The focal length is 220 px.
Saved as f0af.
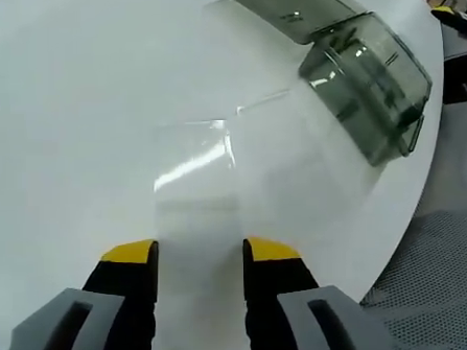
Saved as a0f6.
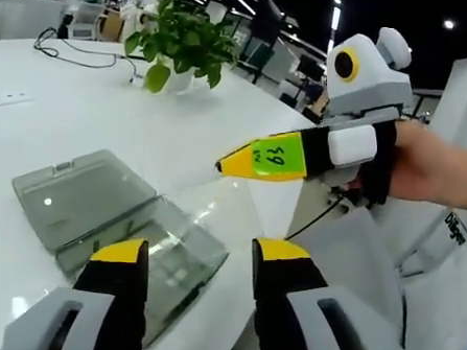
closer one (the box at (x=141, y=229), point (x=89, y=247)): point (x=89, y=247)
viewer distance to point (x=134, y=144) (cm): 38.5
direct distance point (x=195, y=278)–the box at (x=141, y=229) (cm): 9.2
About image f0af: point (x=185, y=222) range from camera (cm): 12.9
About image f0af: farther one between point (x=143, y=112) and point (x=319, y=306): point (x=143, y=112)
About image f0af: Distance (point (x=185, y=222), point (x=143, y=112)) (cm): 8.0
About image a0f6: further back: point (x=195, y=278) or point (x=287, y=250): point (x=195, y=278)
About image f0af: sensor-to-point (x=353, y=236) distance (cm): 15.1
